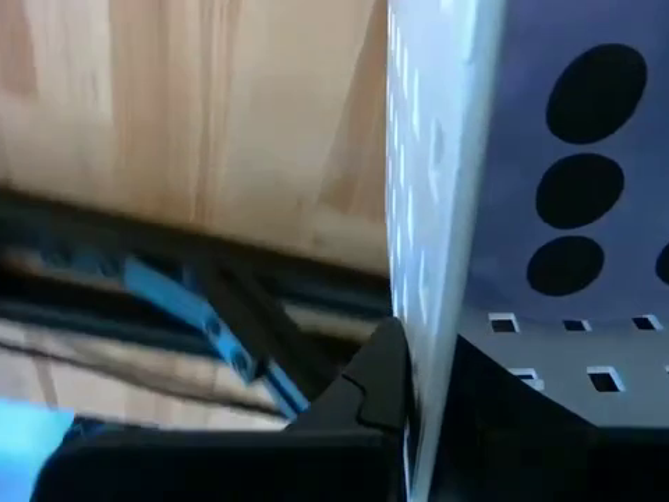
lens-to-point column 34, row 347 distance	29 centimetres
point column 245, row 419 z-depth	32 centimetres
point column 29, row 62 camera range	18 centimetres
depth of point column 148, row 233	22 centimetres
